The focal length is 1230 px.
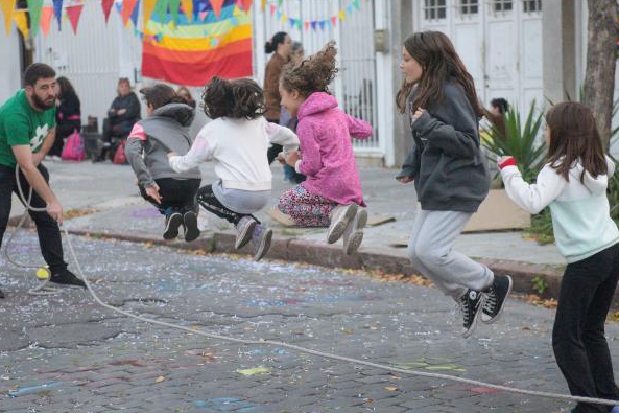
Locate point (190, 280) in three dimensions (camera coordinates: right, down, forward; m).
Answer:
(-1.04, 0.65, 10.76)

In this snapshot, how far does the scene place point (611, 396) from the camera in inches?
236

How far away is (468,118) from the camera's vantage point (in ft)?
21.7

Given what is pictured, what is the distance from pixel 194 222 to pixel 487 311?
8.44 feet

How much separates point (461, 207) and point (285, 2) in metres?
14.3

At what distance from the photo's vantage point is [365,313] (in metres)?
9.08

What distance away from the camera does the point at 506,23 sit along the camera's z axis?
17.4m

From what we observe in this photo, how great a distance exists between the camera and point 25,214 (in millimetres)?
10352

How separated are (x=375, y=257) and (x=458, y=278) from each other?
447 centimetres

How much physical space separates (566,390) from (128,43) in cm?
1702

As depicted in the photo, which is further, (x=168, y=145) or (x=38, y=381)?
(x=168, y=145)

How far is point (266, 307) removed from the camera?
9325mm

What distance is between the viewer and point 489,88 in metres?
17.8

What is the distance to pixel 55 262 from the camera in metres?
10.3

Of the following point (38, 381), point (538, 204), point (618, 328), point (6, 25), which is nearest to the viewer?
point (538, 204)

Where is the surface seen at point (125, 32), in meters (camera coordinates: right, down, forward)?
(-3.38, -3.19, 22.47)

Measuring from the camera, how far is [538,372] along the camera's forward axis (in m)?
7.09

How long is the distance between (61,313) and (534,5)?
9.93 m

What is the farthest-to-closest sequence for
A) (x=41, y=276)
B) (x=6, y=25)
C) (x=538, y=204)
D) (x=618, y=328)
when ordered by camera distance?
(x=6, y=25) → (x=41, y=276) → (x=618, y=328) → (x=538, y=204)

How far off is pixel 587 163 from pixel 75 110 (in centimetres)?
1666

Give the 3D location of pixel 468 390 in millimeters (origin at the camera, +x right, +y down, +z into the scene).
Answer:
(850, 985, 6623)

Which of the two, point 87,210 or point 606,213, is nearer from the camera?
point 606,213

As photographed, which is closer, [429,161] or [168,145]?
[429,161]
